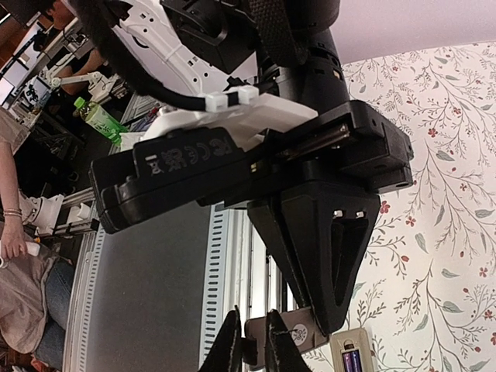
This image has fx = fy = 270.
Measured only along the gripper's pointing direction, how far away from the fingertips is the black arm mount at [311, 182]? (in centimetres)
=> About 3.7 cm
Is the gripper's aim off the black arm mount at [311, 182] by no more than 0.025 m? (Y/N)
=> N
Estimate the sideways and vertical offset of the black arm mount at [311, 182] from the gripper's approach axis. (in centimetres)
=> Right 2.5 cm, up 4.1 cm
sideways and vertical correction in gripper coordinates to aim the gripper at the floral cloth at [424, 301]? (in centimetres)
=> Right 22.4 cm, down 16.3 cm
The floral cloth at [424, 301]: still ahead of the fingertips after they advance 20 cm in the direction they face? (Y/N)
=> N
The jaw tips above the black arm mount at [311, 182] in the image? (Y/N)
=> N
